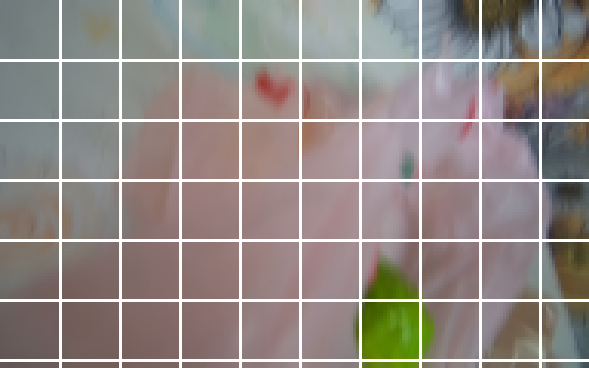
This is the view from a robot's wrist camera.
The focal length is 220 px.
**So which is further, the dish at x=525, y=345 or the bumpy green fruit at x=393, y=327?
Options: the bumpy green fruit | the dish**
the dish

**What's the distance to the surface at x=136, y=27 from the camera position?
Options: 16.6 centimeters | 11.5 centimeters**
16.6 centimeters

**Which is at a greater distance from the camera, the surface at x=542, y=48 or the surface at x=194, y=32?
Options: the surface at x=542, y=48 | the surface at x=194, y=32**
the surface at x=542, y=48

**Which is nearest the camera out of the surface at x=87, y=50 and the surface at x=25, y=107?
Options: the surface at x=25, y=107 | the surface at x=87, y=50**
the surface at x=25, y=107

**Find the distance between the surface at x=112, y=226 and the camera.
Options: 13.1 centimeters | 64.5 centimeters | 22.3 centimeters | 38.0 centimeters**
13.1 centimeters

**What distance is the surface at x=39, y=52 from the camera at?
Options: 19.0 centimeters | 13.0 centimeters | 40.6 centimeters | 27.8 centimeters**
13.0 centimeters

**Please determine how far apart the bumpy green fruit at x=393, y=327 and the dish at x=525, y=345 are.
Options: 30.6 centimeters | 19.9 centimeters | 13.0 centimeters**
30.6 centimeters

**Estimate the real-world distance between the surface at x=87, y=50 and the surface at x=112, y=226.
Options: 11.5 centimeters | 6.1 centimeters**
11.5 centimeters

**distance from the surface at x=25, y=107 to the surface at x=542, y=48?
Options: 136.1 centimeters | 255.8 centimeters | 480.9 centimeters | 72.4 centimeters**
72.4 centimeters

